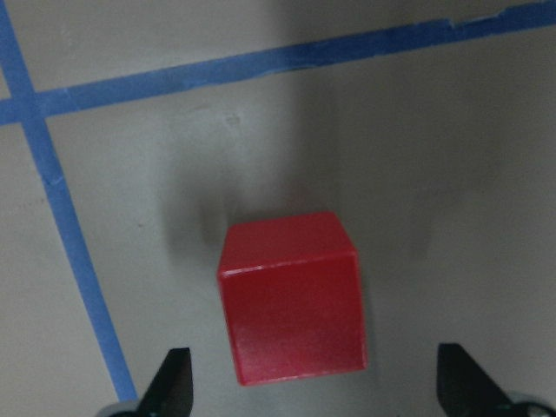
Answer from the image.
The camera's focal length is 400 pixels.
If I want the fingers aimed exactly at the red block, how do I shift them without going forward? Report lengths in centimetres. Reply in plain English. I'd say 0.9 cm to the left and 3.5 cm up.
